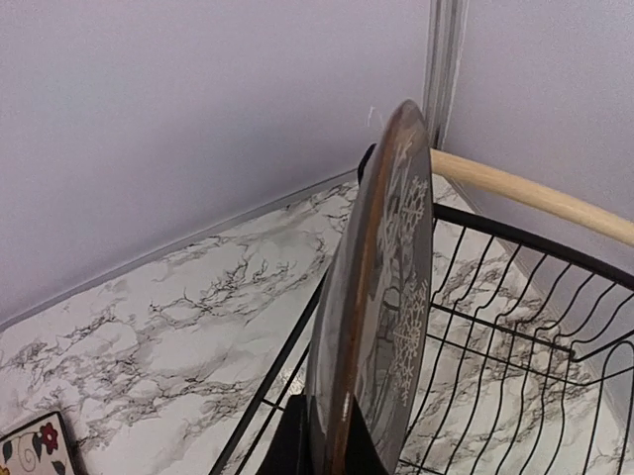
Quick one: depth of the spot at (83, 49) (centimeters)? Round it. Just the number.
25
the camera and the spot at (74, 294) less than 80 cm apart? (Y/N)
Y
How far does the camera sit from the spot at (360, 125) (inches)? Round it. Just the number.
18
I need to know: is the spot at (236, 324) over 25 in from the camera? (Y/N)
N
